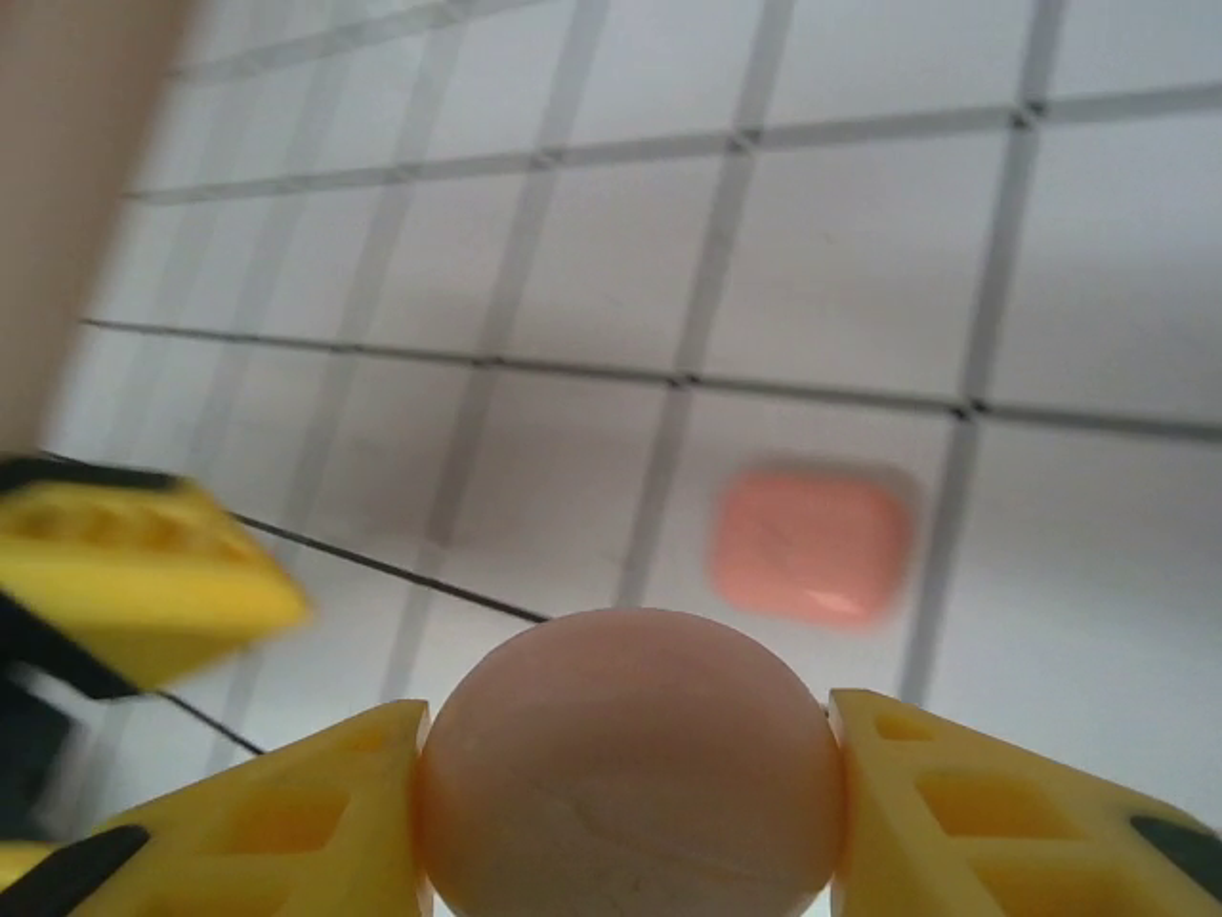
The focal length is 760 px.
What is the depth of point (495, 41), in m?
0.389
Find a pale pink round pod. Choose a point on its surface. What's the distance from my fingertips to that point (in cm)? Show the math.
Where the fingertips would meet: pixel (627, 744), depth ≈ 9.3 cm
Pale pink round pod: pixel (631, 763), depth ≈ 7.2 cm
Forward = object depth - fingertip depth = 7.2 - 9.3 = -2.1 cm
Right of the fingertips ≈ 0.0 cm
Down from the fingertips ≈ -0.6 cm
Straight-line distance = sqrt(forward^2 + right^2 + down^2) = sqrt((-2.1)^2 + 0.0^2 + (-0.6)^2) = 2.2 cm
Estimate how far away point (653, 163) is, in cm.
31.5
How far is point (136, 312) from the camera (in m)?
0.523
